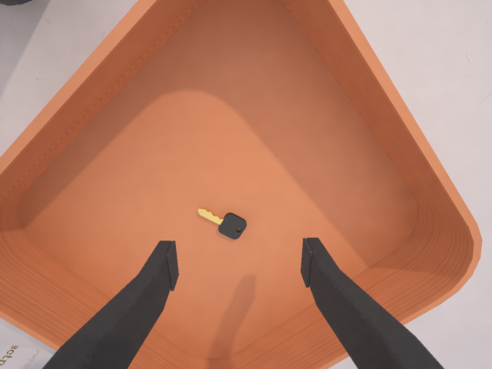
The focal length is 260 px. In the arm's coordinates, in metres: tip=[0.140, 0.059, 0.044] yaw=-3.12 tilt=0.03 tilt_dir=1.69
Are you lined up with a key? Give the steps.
Key: pixel (226, 223)
Going straight down, the gripper lands at: (239, 214)
Error right in the image ≈ -0.009 m
Error up in the image ≈ -0.005 m
Image right, in the arm's axes = (cos(yaw), sin(yaw)) = (cos(-3.12), sin(-3.12)) = (-1.000, -0.022)
Image up, in the arm's axes = (-sin(yaw), cos(yaw)) = (0.022, -1.000)
Move = error right × image right + error up × image up = -0.009 × (-1.000, -0.022) + (-0.005) × (0.022, -1.000) = (0.009, 0.005) m
Target = tip + move = (0.140, 0.059) + (0.009, 0.005) = (0.149, 0.064) m
Length of the move = √(0.009² + 0.005²) = 0.010 m
Lined up (within 0.02 m)? 0.010 < 0.02, so yes
